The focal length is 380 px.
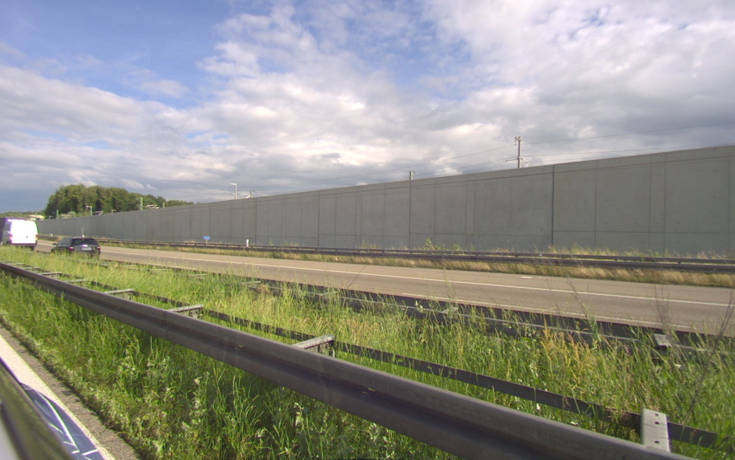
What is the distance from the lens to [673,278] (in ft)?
45.9

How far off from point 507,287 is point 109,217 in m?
79.7

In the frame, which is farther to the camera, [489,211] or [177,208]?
[177,208]

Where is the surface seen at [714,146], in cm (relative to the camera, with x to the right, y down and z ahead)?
(1659, -375, 1796)

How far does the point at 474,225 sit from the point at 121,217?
2616 inches

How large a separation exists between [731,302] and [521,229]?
14.0 m

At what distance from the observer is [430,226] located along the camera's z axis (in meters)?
27.7

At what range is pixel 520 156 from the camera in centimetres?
4419

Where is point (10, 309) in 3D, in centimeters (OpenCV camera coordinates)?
(-650, 145, 707)

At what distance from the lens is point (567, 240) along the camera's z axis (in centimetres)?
2188

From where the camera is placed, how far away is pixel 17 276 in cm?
865

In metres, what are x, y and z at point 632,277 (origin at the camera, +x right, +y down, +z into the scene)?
(10.41, 1.82, 14.69)

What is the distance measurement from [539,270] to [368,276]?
7.99 metres

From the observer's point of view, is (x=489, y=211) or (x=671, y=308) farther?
(x=489, y=211)

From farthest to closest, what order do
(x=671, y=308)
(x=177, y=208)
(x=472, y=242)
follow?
1. (x=177, y=208)
2. (x=472, y=242)
3. (x=671, y=308)

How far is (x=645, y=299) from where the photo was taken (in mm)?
9904

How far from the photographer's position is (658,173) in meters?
19.3

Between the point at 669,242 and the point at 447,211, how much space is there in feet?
40.3

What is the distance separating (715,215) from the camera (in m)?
17.9

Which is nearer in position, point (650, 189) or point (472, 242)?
point (650, 189)

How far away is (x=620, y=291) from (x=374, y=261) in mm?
13674

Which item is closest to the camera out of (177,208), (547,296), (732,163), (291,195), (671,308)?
(671,308)

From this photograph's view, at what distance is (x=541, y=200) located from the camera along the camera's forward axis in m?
22.9
